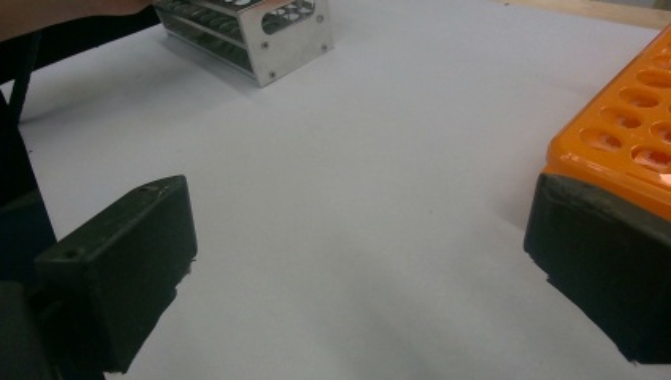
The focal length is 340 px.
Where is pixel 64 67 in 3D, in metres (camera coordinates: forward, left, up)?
(0.450, 0.357, 0.163)

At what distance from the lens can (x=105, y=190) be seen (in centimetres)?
26.8

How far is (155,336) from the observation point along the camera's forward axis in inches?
7.08

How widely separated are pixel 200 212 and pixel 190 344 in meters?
0.091

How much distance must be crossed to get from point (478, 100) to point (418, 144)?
0.246 feet

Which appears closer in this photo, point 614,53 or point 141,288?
point 141,288

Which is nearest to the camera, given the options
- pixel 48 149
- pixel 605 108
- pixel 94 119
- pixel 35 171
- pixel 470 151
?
pixel 605 108

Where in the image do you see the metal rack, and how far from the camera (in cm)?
(253,32), 31.2 cm

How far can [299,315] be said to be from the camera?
0.178 metres

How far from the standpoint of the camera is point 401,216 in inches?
8.39

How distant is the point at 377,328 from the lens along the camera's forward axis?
6.60 inches

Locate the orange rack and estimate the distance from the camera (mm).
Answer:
(625, 135), 167 mm

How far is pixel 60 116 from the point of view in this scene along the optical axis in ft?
1.186

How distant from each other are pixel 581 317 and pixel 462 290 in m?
0.053

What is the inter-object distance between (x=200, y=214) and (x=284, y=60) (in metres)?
0.189

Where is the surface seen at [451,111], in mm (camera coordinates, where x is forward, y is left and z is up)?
(278, -95, 64)

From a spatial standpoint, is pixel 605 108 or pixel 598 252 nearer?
pixel 598 252

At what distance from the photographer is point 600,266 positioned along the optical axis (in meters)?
0.066

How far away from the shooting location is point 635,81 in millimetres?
193
